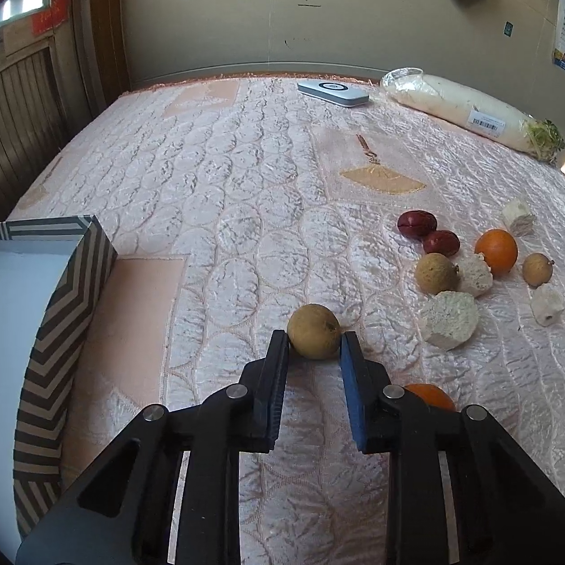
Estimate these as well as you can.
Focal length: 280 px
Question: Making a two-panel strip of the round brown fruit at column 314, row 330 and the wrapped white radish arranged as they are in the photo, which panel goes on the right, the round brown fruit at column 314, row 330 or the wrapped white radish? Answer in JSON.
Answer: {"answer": "the wrapped white radish"}

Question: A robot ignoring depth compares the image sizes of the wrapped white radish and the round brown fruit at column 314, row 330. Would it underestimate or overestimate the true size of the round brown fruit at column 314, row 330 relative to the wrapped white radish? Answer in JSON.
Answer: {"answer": "overestimate"}

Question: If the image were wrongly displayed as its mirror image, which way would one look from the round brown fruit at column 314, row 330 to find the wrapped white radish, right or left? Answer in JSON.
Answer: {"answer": "left"}

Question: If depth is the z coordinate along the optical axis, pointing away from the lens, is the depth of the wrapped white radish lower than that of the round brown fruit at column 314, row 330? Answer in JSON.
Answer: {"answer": "no"}

